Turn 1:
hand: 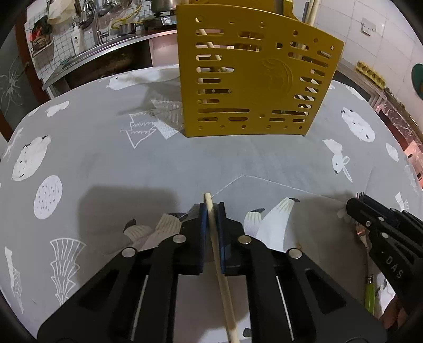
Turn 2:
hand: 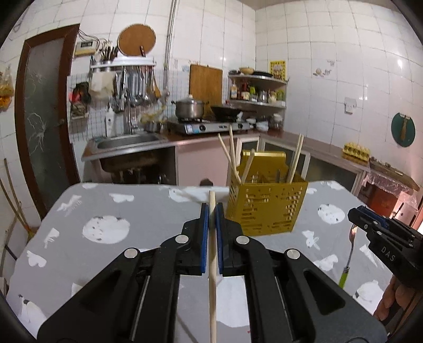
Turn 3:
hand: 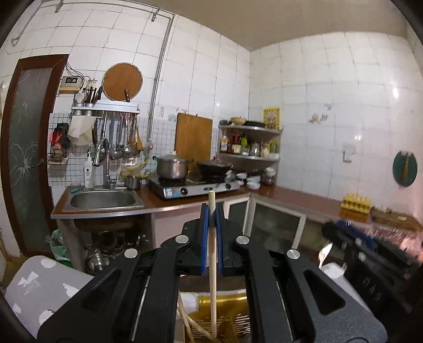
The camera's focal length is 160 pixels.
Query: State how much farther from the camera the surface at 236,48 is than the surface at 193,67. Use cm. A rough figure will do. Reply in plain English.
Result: Along the depth axis, the surface at 236,48 lies beyond the surface at 193,67 by 36 cm.
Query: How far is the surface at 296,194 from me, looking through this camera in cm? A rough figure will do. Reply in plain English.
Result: In this image, the depth of the surface at 296,194 is roughly 147 cm.
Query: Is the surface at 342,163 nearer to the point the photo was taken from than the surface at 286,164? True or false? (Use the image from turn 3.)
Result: True.
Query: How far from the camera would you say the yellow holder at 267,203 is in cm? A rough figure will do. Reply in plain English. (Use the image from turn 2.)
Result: The yellow holder at 267,203 appears at a camera distance of 29 cm.
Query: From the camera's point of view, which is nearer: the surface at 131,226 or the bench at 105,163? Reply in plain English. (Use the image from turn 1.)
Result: Of the surface at 131,226 and the bench at 105,163, nearest the camera position is the surface at 131,226.
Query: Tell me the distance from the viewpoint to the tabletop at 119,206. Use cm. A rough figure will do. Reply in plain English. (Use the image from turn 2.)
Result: The range from the camera to the tabletop at 119,206 is 37 cm.
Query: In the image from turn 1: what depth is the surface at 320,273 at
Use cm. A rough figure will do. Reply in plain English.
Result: The depth of the surface at 320,273 is 5 cm.
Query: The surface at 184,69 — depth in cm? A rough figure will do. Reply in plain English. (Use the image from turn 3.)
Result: The camera sees the surface at 184,69 at a depth of 148 cm.
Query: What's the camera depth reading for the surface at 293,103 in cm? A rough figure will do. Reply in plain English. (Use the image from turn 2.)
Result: From where the picture was taken, the surface at 293,103 is about 173 cm away.
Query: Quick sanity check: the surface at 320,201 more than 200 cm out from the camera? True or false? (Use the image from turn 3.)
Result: False.
